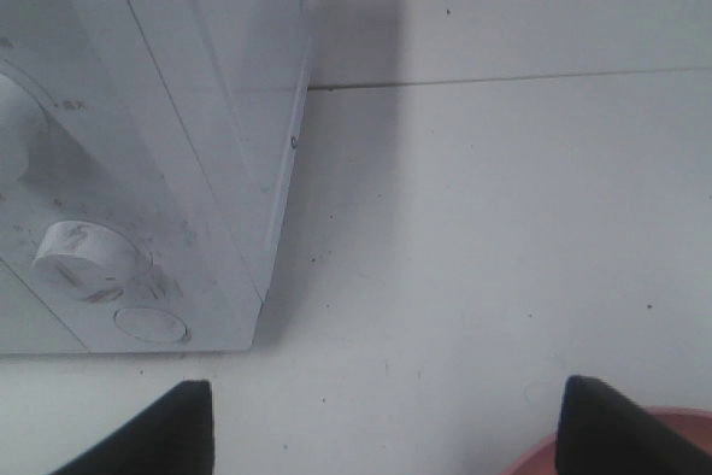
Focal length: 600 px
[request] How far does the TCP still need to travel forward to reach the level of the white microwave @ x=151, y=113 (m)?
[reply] 0.122 metres.
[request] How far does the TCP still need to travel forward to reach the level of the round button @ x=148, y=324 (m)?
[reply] 0.179 metres.
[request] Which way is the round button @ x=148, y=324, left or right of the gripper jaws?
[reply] Left.
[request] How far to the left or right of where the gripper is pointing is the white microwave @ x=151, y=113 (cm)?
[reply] Left 8.1 centimetres.
